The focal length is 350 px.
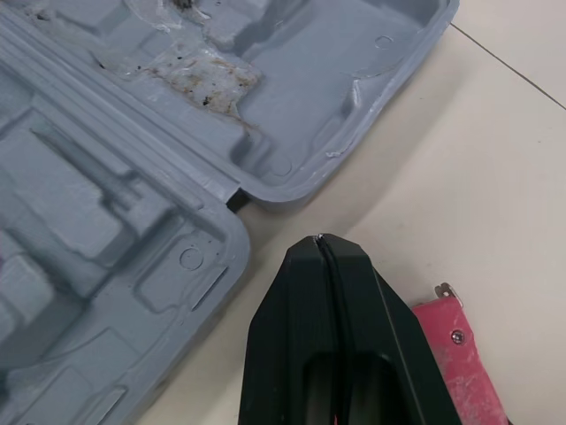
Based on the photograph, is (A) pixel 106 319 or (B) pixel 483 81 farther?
(B) pixel 483 81

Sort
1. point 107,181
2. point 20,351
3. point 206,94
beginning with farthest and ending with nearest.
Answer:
point 206,94 → point 107,181 → point 20,351

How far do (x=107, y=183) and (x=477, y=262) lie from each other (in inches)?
5.70

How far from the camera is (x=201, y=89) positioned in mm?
157

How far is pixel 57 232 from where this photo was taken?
0.118 m

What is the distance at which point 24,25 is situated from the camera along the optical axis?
0.153m

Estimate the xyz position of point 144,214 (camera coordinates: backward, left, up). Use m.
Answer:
(-0.122, 0.049, -0.001)

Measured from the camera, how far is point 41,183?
0.416 ft

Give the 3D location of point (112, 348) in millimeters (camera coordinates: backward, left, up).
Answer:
(-117, 58, -46)

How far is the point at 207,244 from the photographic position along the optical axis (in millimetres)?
127

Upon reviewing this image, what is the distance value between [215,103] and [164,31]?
6.0cm

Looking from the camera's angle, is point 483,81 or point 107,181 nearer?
point 107,181

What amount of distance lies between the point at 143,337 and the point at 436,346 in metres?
0.095

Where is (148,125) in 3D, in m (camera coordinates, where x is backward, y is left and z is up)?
(-0.130, 0.051, 0.033)

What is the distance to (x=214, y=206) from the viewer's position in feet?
0.389

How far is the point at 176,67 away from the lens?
0.537 feet

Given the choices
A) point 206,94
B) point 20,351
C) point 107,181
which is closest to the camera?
point 20,351

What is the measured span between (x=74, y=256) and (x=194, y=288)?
0.044 m

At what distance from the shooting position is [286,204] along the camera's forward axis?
4.89 inches

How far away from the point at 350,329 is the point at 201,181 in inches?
3.18

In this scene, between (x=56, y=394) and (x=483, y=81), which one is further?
(x=483, y=81)

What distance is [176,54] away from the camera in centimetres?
17.0
